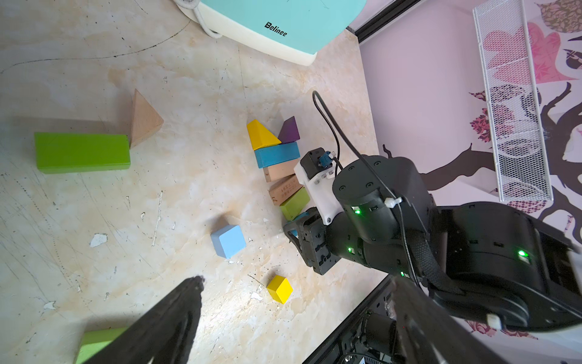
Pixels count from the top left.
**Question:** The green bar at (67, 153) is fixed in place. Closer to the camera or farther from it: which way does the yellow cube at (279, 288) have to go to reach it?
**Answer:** Closer.

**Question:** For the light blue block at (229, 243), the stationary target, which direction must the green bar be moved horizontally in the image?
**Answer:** Right.

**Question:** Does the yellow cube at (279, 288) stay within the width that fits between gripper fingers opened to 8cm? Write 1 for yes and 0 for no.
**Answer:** 1

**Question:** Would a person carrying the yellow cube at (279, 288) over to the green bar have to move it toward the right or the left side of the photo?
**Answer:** Left.

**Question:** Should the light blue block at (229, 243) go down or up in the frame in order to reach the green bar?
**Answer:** Up.

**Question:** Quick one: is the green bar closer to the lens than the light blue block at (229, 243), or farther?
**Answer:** Closer.

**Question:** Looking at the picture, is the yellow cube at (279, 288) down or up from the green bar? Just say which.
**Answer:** Down.

